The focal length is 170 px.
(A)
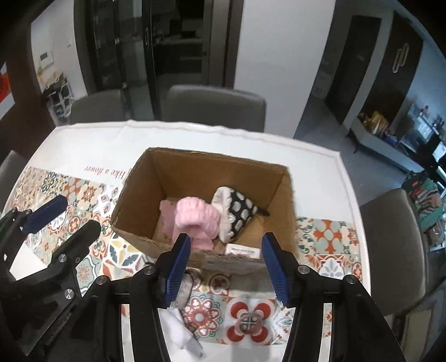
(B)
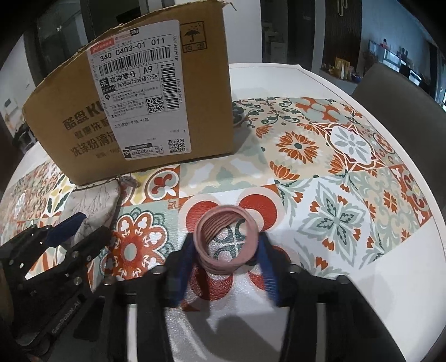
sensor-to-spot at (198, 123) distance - 0.141 m
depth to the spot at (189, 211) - 0.145 m
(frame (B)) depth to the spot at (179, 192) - 0.158 m
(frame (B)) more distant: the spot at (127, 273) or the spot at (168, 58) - the spot at (127, 273)
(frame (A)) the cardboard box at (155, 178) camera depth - 0.305 m
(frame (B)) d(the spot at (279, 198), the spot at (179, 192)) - 0.091 m
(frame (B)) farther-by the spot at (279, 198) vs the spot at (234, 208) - 0.022 m
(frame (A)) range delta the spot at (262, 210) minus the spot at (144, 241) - 0.140 m
